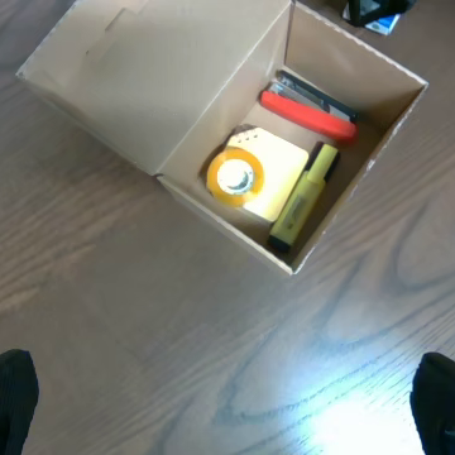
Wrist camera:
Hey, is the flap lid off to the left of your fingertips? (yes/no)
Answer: Yes.
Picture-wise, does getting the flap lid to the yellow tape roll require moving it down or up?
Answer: down
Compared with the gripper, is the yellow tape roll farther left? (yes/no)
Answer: No.
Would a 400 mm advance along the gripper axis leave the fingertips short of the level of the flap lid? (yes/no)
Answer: No.
